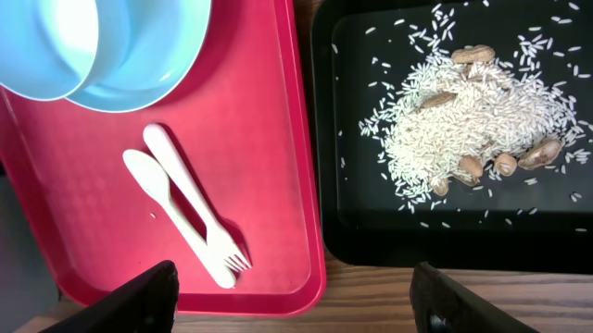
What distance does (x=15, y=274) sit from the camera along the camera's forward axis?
314 millimetres

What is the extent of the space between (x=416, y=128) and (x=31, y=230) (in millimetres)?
386

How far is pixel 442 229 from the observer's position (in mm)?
241

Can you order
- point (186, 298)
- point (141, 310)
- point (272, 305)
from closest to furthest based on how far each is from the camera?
point (141, 310) < point (272, 305) < point (186, 298)

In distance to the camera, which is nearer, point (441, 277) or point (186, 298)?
point (441, 277)

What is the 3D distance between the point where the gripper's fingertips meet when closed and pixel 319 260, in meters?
0.170

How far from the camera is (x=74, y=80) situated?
24.9 cm

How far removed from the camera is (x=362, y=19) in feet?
0.678

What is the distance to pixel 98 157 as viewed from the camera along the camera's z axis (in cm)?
28.1

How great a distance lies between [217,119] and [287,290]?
173 mm

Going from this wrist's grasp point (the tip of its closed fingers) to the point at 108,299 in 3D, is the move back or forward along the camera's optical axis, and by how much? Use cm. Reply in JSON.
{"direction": "back", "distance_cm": 2.8}

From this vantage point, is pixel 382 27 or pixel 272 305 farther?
pixel 272 305

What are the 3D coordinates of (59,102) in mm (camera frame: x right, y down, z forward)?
(-213, -58, 271)

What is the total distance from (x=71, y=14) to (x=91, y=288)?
28.3 cm

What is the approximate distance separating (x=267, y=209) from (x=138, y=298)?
0.194 metres

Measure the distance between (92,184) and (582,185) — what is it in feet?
1.348

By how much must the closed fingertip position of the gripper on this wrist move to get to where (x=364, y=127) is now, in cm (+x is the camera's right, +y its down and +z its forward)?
(5.4, -6.4, 13.4)

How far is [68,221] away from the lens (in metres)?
0.314

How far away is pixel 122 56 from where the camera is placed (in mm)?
229

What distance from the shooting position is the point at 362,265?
223 mm

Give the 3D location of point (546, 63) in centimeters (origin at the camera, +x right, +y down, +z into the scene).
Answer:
(16.4, -6.7, 19.3)

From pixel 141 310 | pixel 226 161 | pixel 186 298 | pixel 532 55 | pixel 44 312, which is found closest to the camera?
pixel 141 310

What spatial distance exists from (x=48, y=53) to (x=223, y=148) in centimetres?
16.4

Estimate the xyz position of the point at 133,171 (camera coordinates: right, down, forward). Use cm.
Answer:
(-14.4, 0.5, 26.9)

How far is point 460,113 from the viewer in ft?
0.669

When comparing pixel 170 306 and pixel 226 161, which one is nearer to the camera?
pixel 170 306

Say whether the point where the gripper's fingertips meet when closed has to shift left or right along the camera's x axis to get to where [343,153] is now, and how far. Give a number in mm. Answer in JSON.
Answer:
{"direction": "right", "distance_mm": 39}
